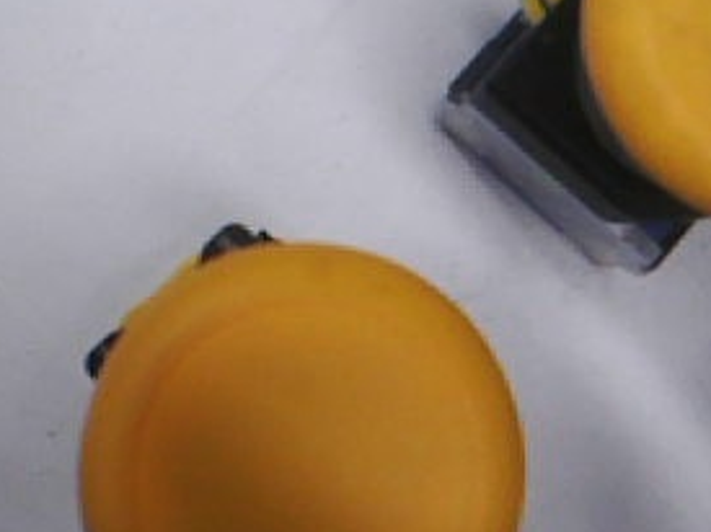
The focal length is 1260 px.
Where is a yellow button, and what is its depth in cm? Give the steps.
Position in the image: (301, 460)
Edge pixels: (84, 472), (523, 472)
Size in pixels = 523 - 84 = 439 px
True size ≈ 3.8 cm
Distance = focal length · true size / size in pixels = 1260 · 3.8 / 439 = 10.9 cm
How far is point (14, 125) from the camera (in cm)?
18.3
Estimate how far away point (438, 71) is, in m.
0.188
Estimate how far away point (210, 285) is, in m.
0.110
